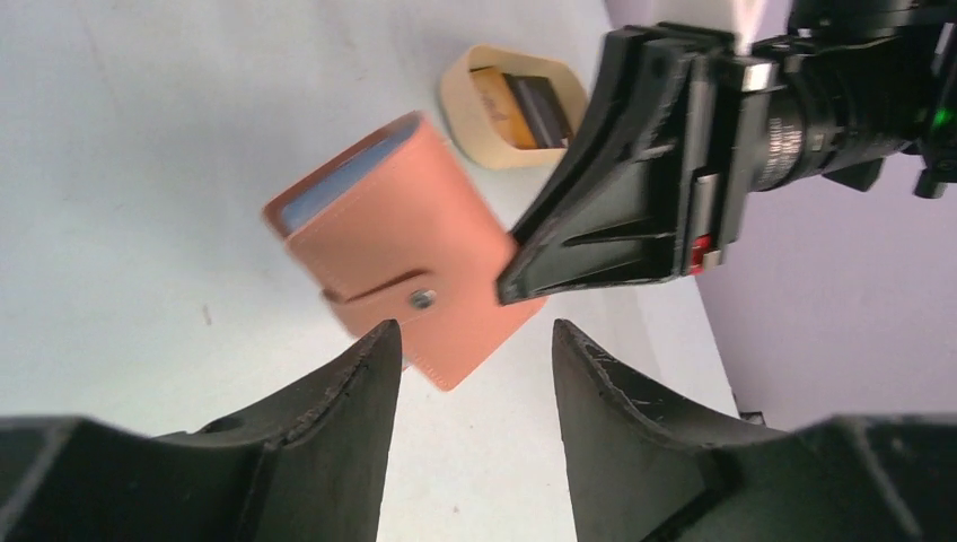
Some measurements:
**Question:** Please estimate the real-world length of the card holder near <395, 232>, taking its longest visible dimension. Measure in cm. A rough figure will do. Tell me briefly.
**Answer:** Somewhere around 11 centimeters.

